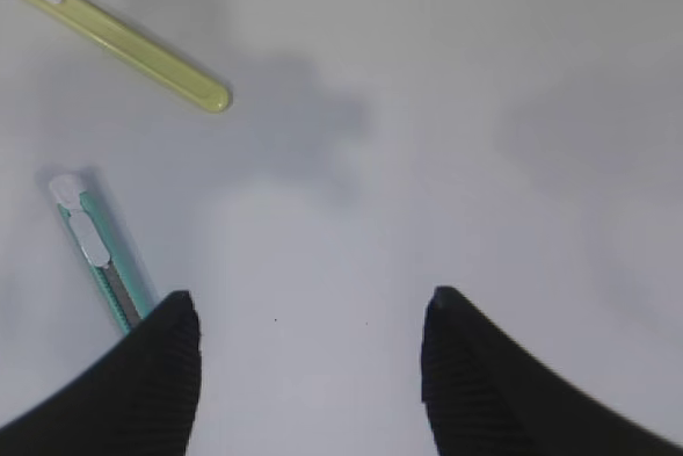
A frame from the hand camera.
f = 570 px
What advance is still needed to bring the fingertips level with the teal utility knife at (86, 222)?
around 14.5 centimeters
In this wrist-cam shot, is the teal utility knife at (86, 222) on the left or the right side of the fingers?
left
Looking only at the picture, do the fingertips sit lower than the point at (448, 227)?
yes
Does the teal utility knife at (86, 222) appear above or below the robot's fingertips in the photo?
above
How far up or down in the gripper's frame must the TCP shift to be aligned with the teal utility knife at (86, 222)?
down by 5.6 centimeters
